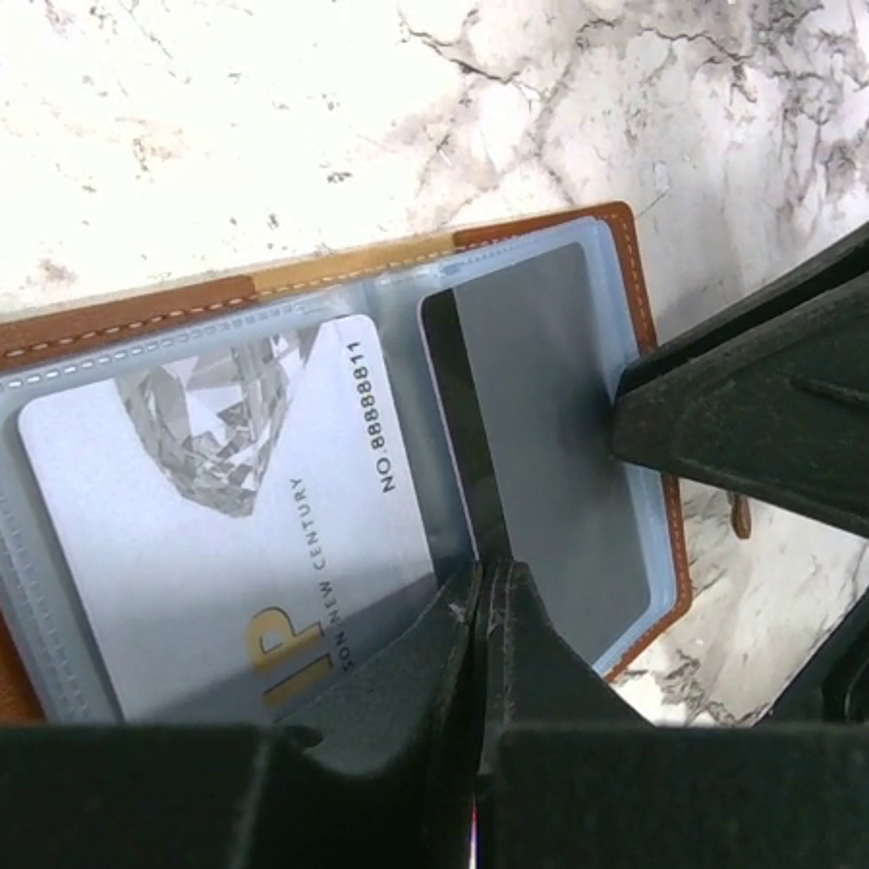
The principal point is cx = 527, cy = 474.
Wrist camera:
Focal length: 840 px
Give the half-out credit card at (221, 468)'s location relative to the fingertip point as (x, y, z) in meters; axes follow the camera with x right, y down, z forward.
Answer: -0.035, -0.019, -0.034
